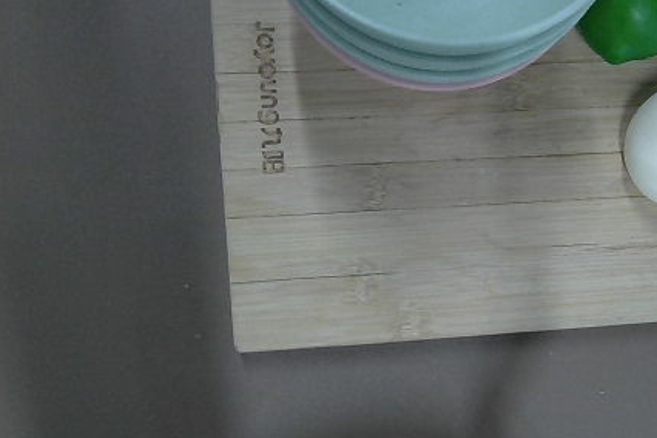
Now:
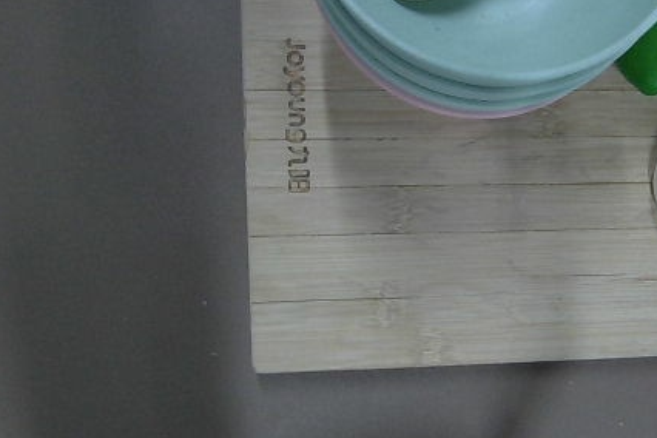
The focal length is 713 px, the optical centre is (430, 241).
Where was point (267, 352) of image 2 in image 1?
[249, 331]
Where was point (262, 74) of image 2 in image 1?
[233, 58]
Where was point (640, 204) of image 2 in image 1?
[612, 174]
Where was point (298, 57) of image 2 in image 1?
[268, 40]
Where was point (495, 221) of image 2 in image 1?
[469, 195]
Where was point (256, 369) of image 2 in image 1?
[239, 348]
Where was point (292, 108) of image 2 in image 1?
[264, 90]
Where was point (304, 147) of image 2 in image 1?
[277, 128]
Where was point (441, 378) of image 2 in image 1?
[423, 353]
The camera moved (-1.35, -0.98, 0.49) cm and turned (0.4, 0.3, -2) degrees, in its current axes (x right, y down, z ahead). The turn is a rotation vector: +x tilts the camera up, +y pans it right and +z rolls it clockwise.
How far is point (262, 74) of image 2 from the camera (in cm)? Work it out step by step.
Same point in image 1: (233, 58)
Lens distortion: small
Without the rotation = (233, 58) rotated by (-0.4, -0.3, 2) degrees = (236, 56)
Disparity in x = 236 - 262 = -26 px
Pixels from centre = 236 - 430 = -194 px
Depth = (focal length × move right - pixels from centre × move ahead) / disparity = (713 × (-1.35) - (-194) × 0.49) / (-26) = (-962.55 - (-95.06)) / (-26) = -867.49 / (-26) = 33.4 cm
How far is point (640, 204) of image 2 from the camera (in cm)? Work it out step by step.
Same point in image 1: (612, 174)
Lens distortion: small
Without the rotation = (612, 174) rotated by (-0.4, -0.3, 2) degrees = (610, 185)
Disparity in x = 610 - 640 = -30 px
Pixels from centre = 610 - 430 = 180 px
Depth = (focal length × move right - pixels from centre × move ahead) / disparity = (713 × (-1.35) - 180 × 0.49) / (-30) = (-962.55 - 88.2) / (-30) = -1050.75 / (-30) = 35.0 cm
